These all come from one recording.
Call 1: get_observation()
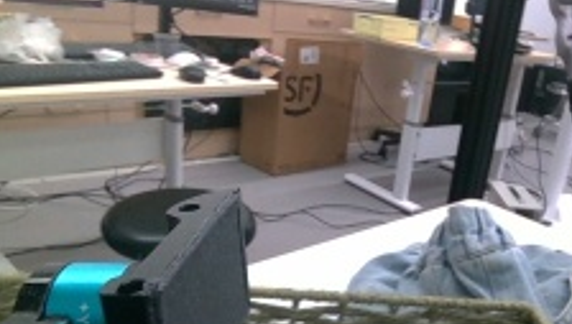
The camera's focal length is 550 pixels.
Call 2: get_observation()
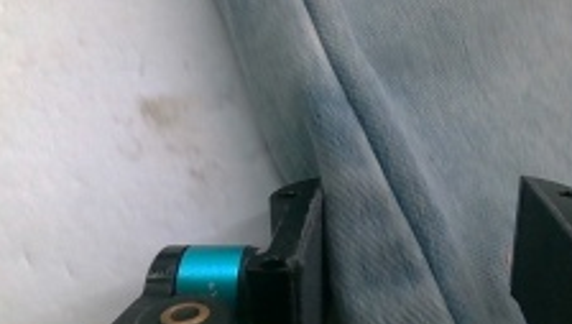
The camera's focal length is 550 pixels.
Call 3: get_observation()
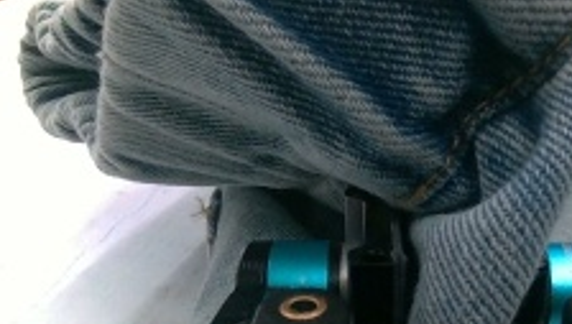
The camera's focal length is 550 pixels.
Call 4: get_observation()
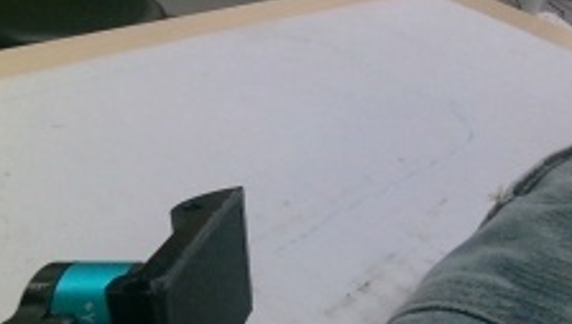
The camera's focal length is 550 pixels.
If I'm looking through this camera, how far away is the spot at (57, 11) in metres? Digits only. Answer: 1.01
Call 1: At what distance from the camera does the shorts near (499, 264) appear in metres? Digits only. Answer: 0.34
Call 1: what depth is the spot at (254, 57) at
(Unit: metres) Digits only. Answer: 2.62
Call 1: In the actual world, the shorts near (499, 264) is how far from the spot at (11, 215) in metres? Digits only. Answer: 2.09
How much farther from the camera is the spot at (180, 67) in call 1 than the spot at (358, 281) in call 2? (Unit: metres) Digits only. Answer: 1.58
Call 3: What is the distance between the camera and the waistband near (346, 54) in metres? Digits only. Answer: 0.09
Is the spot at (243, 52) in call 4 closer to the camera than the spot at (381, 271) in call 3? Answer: Nope.
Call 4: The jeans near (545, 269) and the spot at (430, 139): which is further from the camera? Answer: spot at (430, 139)
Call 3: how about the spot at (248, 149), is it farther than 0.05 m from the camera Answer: Yep.
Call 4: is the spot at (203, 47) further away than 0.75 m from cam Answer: Nope.
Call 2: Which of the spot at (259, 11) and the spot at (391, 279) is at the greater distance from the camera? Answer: spot at (259, 11)
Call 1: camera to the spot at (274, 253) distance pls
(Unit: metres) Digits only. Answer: 1.94
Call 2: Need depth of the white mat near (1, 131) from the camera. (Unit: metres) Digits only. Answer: 0.12
